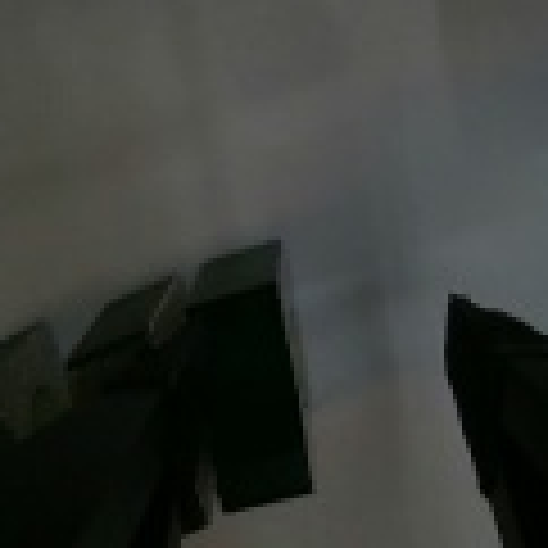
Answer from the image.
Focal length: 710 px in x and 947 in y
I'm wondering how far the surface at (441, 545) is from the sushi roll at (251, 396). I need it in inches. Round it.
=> 3 inches
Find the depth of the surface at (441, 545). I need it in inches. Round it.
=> 8 inches
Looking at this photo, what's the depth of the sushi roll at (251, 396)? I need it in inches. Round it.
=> 6 inches
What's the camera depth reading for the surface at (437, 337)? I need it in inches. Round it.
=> 7 inches
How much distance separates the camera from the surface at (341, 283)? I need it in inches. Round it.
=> 7 inches
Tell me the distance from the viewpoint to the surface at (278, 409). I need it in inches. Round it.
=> 6 inches
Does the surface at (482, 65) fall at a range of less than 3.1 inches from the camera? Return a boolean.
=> False
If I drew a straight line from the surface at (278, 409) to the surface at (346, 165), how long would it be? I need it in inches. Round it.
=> 2 inches
